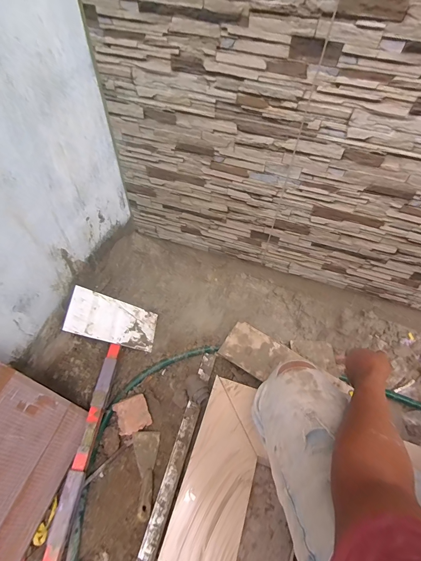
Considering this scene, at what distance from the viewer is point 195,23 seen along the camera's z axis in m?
0.455

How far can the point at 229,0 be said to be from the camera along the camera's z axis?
422 mm

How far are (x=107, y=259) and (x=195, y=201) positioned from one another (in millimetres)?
294

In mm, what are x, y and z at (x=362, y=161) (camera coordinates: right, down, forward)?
(278, -217, 537)

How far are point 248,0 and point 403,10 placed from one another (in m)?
0.204

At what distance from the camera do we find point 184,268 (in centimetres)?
94.5

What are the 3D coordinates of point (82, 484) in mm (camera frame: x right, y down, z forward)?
(-263, 419, 602)

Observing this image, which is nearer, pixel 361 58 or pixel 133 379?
pixel 361 58

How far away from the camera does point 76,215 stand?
62.6 centimetres

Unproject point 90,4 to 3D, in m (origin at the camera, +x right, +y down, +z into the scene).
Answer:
(-0.195, -0.449, 0.477)

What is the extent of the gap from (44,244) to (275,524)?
70.8 cm

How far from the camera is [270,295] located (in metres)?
0.898

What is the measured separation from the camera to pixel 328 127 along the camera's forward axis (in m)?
0.512

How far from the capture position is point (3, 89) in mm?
408

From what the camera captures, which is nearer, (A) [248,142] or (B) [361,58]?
(B) [361,58]

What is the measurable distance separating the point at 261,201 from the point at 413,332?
609 millimetres

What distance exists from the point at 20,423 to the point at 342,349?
2.593 feet

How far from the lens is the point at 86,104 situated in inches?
22.17

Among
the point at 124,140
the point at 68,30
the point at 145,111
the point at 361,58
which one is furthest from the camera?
the point at 124,140

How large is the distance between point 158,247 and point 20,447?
0.598m

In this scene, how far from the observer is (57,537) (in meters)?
0.526

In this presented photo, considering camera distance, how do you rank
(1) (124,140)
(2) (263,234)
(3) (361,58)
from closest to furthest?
(3) (361,58) < (1) (124,140) < (2) (263,234)
